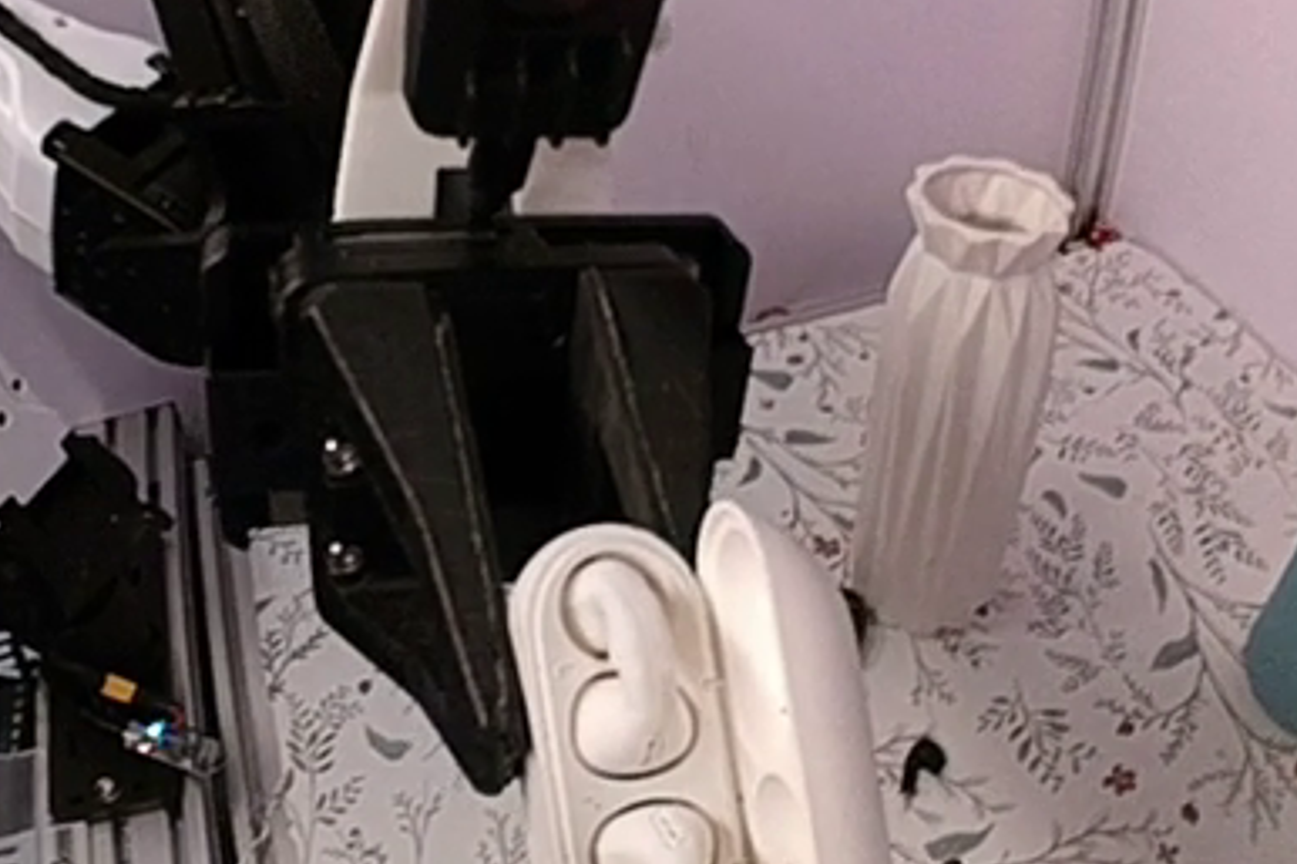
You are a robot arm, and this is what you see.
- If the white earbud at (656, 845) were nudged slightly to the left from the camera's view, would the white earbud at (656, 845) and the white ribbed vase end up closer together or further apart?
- further apart
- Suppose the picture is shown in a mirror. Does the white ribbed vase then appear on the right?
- no
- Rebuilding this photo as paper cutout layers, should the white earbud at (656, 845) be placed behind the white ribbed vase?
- no
